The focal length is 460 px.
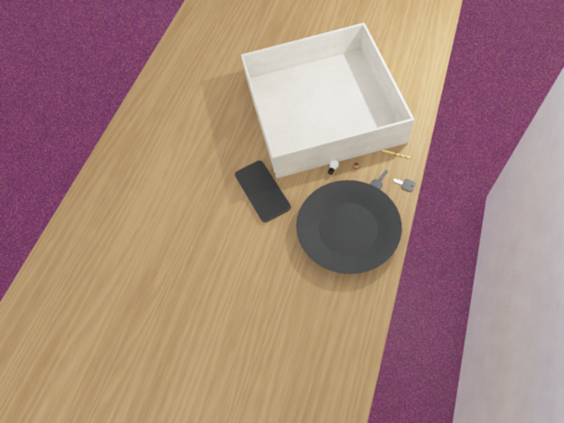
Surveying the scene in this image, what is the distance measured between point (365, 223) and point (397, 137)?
210 mm

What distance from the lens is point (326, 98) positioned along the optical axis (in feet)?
3.609

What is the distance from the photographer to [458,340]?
1.720 m

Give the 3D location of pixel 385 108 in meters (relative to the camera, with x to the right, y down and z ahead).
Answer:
(0.241, -0.238, 1.068)

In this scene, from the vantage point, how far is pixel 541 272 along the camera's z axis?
109.6 centimetres

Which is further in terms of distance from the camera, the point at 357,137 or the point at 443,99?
the point at 443,99

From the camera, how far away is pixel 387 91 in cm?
105.7

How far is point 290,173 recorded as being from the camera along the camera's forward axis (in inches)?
39.75

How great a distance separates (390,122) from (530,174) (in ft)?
2.023

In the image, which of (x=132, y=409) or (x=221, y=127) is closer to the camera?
(x=132, y=409)

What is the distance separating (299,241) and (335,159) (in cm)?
21.4

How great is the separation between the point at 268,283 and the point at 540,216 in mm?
774

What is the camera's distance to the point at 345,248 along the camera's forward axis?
913 mm

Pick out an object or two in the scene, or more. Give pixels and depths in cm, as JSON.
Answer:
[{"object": "phone", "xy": [262, 191], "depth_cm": 98.9}, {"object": "key", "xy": [378, 181], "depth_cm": 97.9}, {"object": "bin", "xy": [326, 100], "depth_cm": 109.7}]

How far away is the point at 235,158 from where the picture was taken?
3.431 feet

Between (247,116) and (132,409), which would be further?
(247,116)

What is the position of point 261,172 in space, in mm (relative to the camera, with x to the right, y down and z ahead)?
(-46, -86, 1012)

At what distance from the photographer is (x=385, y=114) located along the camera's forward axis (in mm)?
1061
